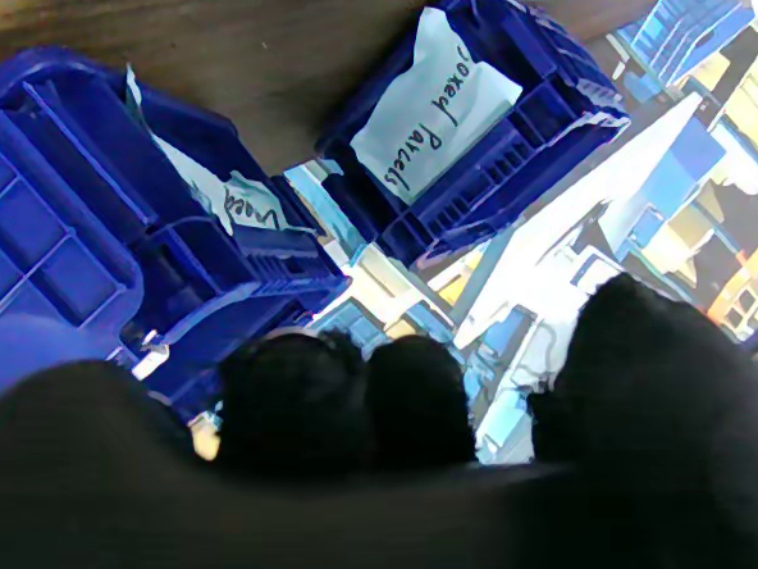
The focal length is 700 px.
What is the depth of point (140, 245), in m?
0.286
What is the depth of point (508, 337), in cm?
77.2
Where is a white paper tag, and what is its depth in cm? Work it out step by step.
Position in the image: (451, 96)
Endpoints: (364, 166), (470, 56)
Apparent span = sqrt((470 - 364)^2 + (166 - 56)^2) = 153 px
Real span ≈ 12.2 cm
Depth = focal length * real span / apparent span = 700 * 12.2 / 153 = 55.8 cm
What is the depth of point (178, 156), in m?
0.376
